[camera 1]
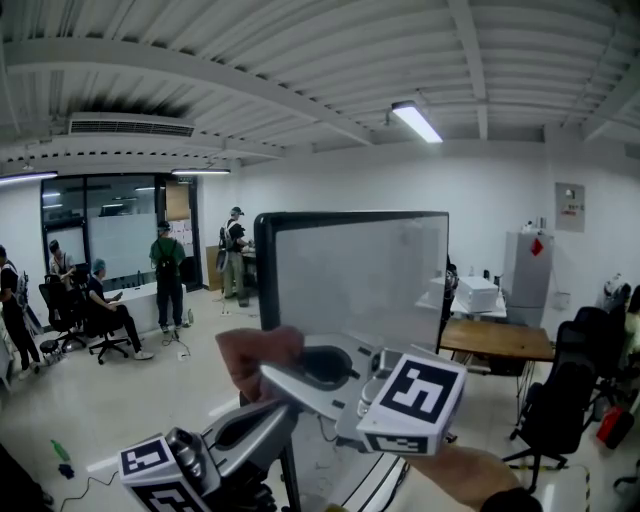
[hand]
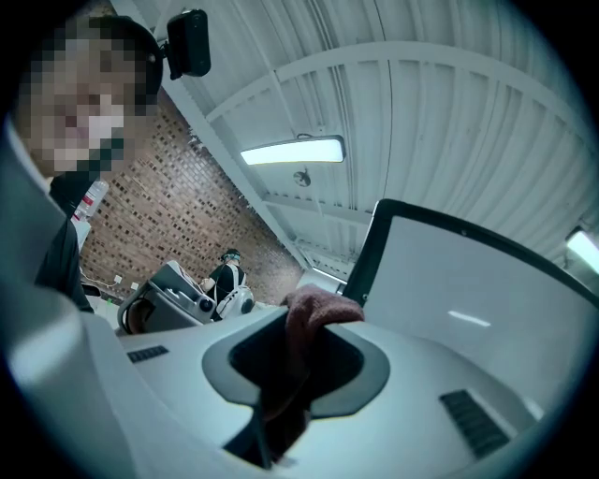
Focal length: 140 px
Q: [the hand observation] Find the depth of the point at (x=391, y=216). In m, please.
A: 0.13
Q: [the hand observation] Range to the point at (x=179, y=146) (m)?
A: 1.23
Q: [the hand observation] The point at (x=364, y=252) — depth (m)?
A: 0.12
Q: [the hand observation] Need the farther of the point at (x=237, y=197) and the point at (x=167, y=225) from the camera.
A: point at (x=237, y=197)
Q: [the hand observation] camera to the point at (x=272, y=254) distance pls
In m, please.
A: 3.37
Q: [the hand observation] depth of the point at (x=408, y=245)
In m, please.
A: 0.11
